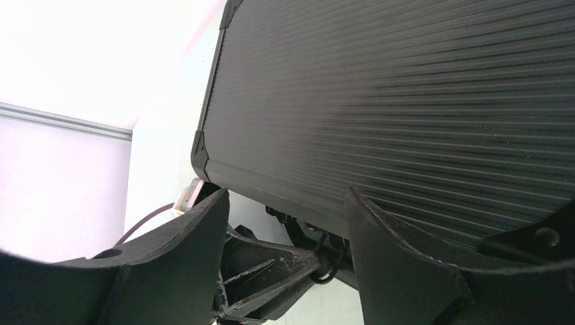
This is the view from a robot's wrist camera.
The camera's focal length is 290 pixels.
Quick check: how far is point [437, 288] from point [58, 258], in m? Roughly is fine. 1.01 m
Depth-wise, which is further back, point [58, 258] or point [321, 81]? point [58, 258]
Depth-wise, point [404, 189] or point [437, 288]: which comes first? point [437, 288]
Which has the lower depth value, point [455, 24] or point [70, 241]? point [455, 24]
